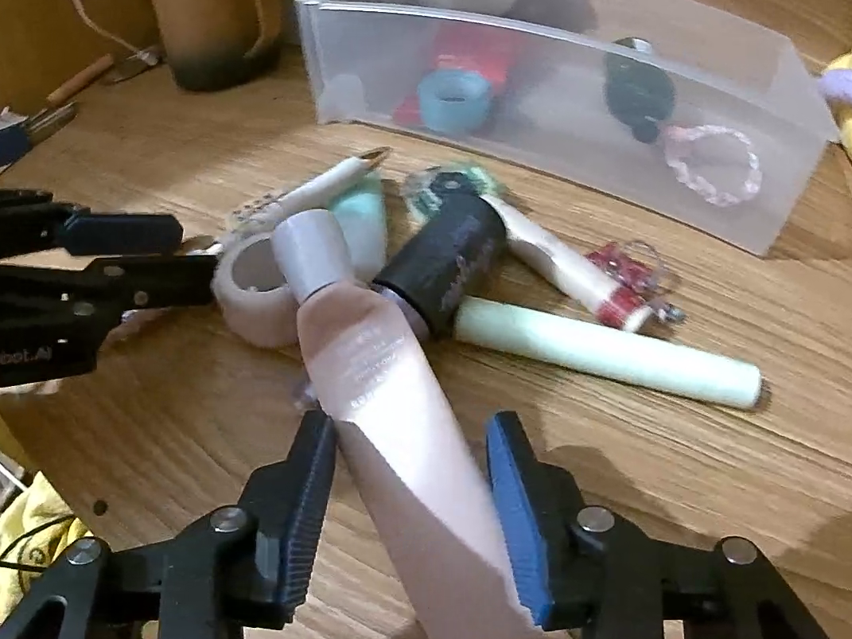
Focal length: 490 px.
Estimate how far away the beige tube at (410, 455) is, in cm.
11.8
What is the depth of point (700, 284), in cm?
17.8
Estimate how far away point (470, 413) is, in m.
0.149
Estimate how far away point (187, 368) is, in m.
0.165
